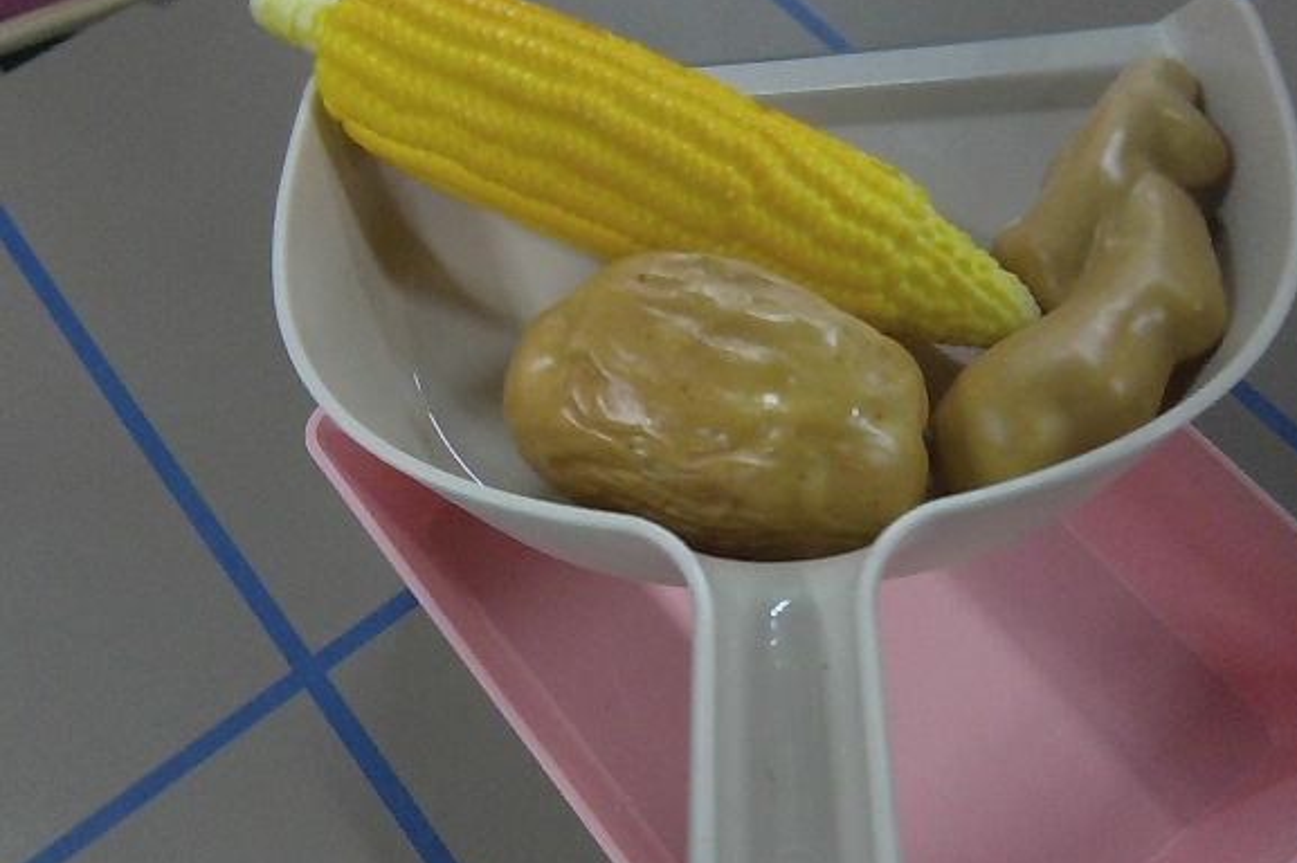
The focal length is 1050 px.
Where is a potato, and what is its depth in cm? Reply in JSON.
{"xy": [691, 392], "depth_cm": 17.9}
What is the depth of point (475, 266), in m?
0.237
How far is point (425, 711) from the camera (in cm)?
42.3
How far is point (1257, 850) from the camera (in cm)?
34.3
